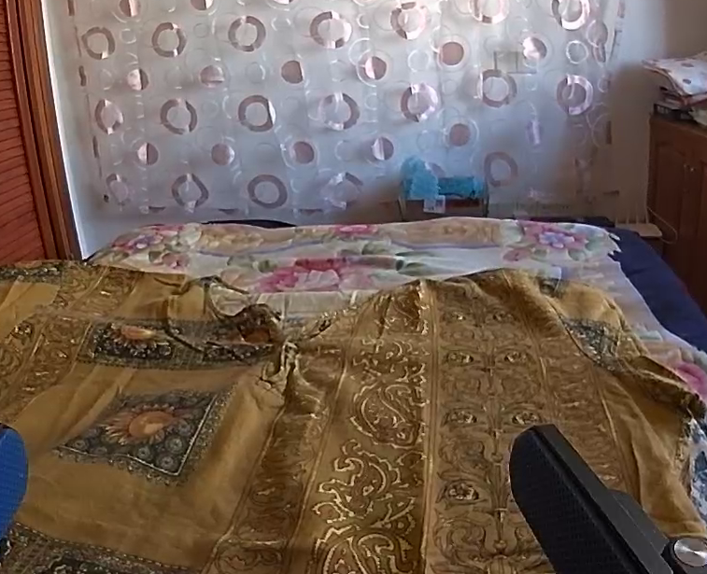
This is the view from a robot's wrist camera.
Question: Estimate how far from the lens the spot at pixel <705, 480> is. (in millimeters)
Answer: Roughly 280 millimeters

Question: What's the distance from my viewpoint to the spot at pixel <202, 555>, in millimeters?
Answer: Roughly 260 millimeters

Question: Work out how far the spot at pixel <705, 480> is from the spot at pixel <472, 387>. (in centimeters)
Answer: Roughly 17.6 centimeters

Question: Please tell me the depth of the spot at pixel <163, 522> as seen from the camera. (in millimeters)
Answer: Roughly 280 millimeters

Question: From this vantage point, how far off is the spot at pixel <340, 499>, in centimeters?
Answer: Roughly 29.8 centimeters

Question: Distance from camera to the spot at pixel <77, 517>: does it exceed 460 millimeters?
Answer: No

